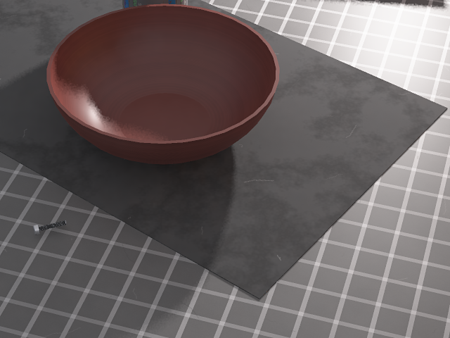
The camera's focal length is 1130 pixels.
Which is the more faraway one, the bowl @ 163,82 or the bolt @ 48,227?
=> the bowl
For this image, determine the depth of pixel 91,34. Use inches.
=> Somewhere near 39.0 inches.
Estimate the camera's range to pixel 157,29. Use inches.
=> The camera is 39.9 inches from pixel 157,29.
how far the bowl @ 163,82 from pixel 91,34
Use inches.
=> Roughly 3.0 inches in a straight line.
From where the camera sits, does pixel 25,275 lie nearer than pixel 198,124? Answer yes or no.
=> yes
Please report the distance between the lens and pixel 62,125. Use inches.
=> Depth: 38.3 inches.
